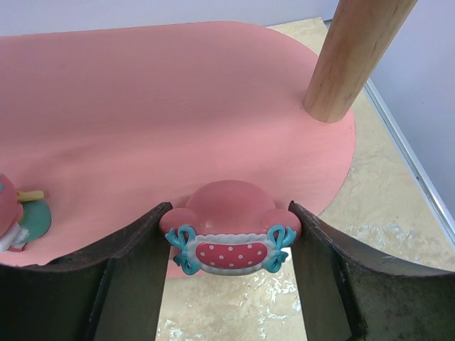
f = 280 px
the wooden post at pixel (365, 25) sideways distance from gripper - 0.06 meters to the right.
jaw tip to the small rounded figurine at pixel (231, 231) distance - 0.04 meters.
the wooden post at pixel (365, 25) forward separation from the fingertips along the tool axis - 0.05 meters.
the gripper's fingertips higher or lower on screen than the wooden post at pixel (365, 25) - Lower.
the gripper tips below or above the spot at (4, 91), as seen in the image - Below.
